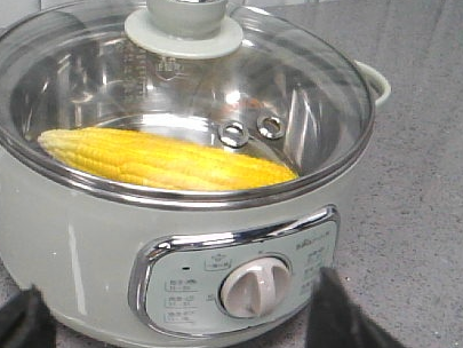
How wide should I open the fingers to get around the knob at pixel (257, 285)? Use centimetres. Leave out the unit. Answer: 4.0
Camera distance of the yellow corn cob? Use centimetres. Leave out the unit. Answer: 32.0
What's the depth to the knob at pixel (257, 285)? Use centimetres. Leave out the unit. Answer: 29.0
